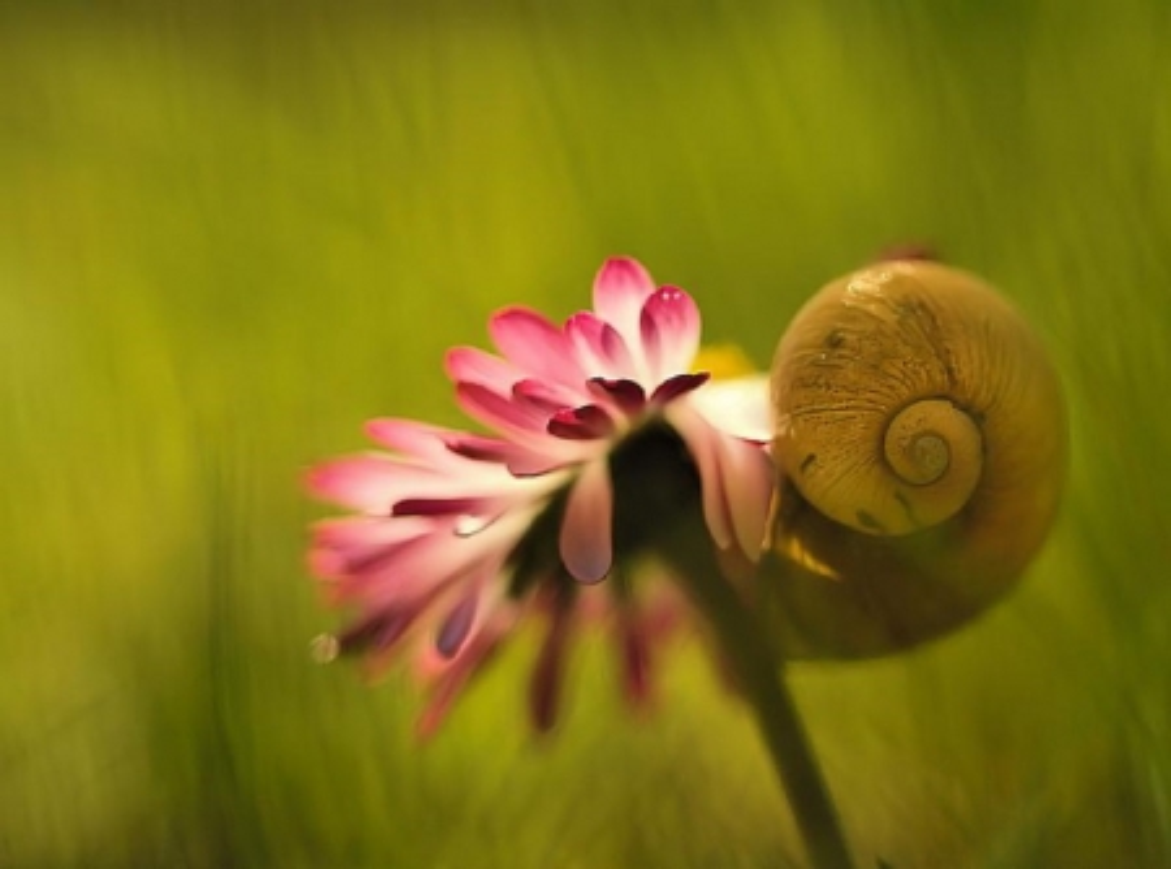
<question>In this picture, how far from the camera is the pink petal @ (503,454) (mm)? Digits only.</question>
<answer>109</answer>
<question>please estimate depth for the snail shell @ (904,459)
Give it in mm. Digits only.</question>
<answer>107</answer>
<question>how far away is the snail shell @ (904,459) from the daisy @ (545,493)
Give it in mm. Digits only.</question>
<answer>17</answer>
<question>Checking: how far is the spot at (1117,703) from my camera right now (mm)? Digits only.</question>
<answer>112</answer>
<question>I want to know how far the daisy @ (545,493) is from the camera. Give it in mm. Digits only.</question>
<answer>112</answer>
